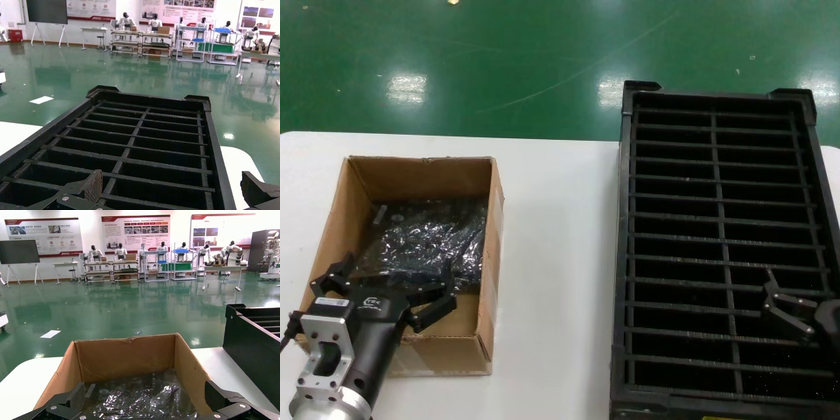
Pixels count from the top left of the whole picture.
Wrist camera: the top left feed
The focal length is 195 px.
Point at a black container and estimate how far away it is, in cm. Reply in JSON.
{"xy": [148, 145], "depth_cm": 39.5}
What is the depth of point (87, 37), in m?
6.59
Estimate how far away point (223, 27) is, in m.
6.24
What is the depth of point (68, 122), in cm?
42.9
